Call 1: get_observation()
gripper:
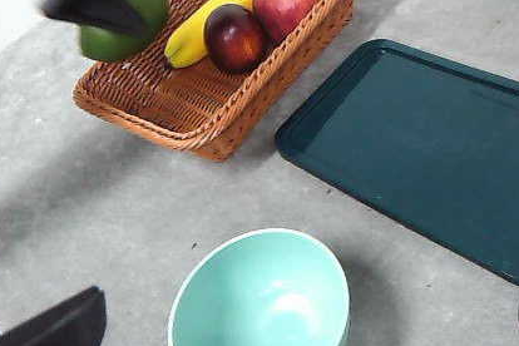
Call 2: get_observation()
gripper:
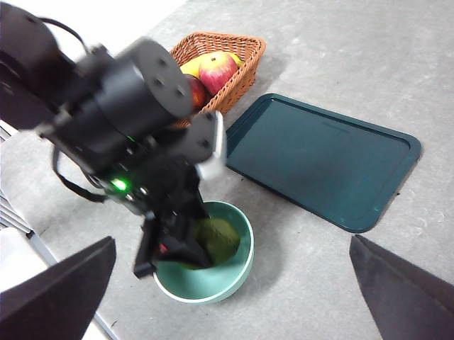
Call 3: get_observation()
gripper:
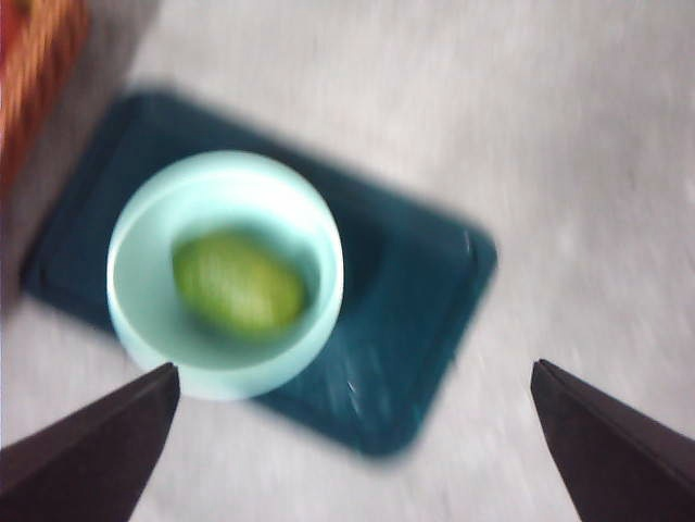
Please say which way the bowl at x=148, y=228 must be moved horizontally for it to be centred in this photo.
Right.
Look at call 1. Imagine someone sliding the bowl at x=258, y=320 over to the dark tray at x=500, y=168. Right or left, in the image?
Right.
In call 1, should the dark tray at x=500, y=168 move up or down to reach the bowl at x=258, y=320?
Down.
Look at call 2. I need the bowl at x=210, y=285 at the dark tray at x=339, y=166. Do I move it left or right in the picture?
Right.
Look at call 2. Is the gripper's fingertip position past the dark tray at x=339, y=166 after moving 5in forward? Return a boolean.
False
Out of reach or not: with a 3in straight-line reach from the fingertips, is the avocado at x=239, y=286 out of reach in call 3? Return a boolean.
True
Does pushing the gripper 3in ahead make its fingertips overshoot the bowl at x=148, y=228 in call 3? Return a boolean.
False
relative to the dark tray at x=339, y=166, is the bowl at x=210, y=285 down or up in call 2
Down.
